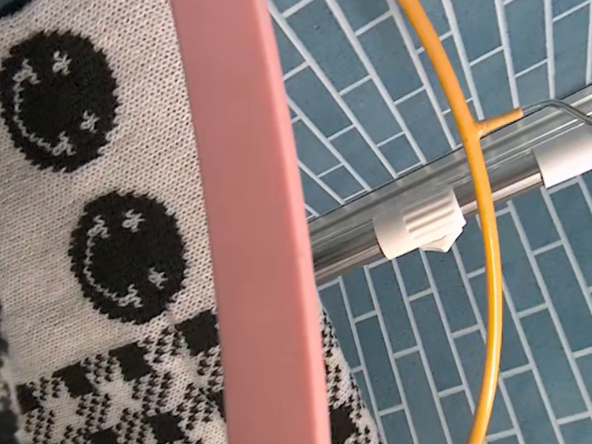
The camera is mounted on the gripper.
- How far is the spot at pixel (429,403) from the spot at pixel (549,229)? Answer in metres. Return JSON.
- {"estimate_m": 0.249}
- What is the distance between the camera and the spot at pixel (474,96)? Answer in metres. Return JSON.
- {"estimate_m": 0.617}
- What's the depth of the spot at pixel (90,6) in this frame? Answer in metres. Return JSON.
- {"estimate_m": 0.252}
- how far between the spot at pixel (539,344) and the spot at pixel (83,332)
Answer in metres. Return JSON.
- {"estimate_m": 0.557}
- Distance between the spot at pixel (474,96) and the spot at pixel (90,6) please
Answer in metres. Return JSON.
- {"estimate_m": 0.467}
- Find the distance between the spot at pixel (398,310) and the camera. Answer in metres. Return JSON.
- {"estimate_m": 0.731}
